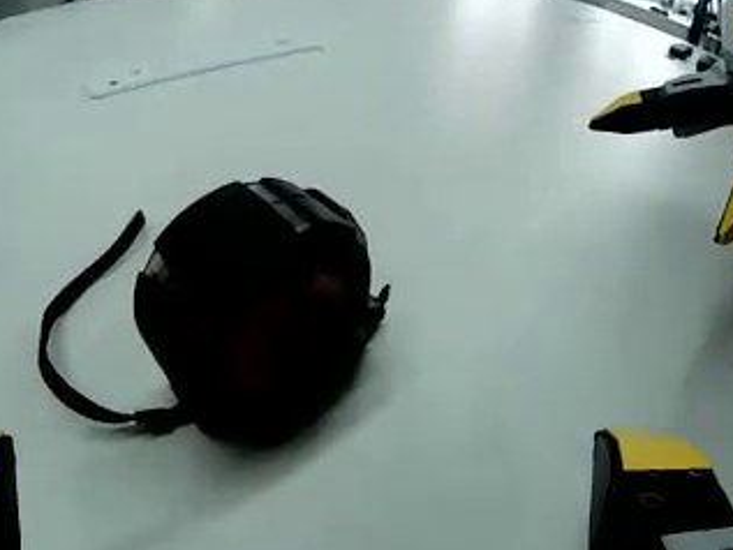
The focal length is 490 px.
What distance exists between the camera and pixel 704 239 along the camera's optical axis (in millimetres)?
328

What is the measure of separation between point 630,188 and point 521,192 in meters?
0.118

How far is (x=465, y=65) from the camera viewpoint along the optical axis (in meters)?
0.570

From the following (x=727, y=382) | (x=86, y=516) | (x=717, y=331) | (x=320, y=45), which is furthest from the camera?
(x=320, y=45)

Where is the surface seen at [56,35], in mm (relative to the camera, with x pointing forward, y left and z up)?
(551, 455, 338)

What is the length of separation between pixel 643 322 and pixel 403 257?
14.7cm

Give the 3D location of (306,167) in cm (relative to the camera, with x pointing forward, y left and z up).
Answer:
(33.3, 4.2, 7.4)

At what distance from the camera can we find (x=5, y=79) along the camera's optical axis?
41.7 cm

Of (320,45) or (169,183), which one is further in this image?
(320,45)

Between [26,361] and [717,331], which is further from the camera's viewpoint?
[717,331]

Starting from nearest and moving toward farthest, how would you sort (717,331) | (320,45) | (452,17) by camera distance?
(717,331) < (320,45) < (452,17)

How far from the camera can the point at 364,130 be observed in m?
0.388

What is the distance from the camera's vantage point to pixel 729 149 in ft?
1.663

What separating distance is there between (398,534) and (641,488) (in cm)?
10.0

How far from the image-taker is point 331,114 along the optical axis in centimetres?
40.6

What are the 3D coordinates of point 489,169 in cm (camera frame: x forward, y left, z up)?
(36.1, -9.4, 7.8)

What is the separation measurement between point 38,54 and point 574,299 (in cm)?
65.4

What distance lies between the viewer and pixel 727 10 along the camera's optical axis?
0.227 m

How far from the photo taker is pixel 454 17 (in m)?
0.827

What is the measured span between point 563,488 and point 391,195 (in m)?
0.211

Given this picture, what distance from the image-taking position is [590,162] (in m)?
0.398

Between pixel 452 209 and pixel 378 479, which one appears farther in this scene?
pixel 452 209

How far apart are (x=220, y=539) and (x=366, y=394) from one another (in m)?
0.085
